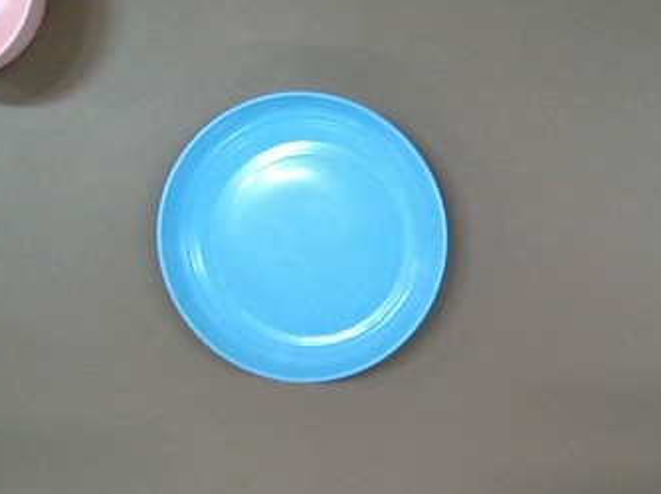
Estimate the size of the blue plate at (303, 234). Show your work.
True size ~ 20.1 cm
Edges: (302, 91), (302, 382)
Apparent size = 382 - 91 = 291 px
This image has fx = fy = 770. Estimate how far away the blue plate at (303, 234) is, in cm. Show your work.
Depth = focal length * true size / apparent size = 770 * 20.1 / 291 = 53.2 cm
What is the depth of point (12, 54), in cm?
50.2
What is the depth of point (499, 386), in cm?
56.0
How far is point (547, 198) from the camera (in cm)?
54.0
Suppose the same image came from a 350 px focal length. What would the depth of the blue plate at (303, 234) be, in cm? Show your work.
Depth = focal length * true size / apparent size = 350 * 20.1 / 291 = 24.2 cm
